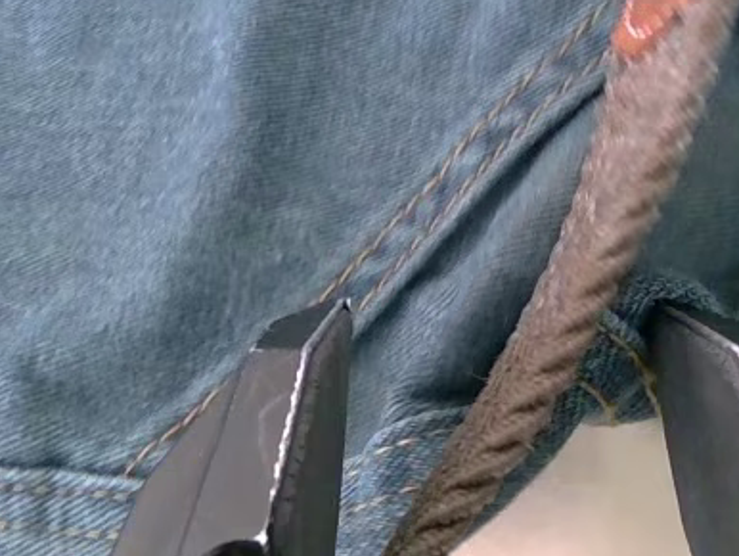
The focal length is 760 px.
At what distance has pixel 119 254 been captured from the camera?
13.6 centimetres

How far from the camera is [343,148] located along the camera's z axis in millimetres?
131

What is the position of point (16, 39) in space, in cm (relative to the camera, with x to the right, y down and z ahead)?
(-7.0, -4.8, 15.8)

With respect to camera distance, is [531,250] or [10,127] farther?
[10,127]

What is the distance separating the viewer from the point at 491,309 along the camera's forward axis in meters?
0.12

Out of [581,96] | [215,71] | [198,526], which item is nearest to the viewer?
[198,526]

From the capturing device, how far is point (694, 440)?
88 millimetres

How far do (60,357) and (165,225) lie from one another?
2.8cm

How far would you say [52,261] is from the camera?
5.52 inches

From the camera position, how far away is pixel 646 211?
3.63 inches

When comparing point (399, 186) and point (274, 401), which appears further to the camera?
point (399, 186)

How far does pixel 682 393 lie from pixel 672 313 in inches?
0.49

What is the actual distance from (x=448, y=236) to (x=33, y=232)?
0.08 m

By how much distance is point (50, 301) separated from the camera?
138mm

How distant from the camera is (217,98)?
0.14 meters

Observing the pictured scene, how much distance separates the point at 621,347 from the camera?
0.355 feet

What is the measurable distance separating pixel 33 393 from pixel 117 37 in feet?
0.23

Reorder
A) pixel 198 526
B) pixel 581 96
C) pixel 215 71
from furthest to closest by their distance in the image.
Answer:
pixel 215 71, pixel 581 96, pixel 198 526

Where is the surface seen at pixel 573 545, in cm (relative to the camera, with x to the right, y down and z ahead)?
(2.8, 3.6, 10.1)

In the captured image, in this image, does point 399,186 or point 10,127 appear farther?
point 10,127

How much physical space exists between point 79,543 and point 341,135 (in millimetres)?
79

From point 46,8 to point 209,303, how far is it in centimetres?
7.6

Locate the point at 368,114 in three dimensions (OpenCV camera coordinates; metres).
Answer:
(0.000, -0.028, 0.132)
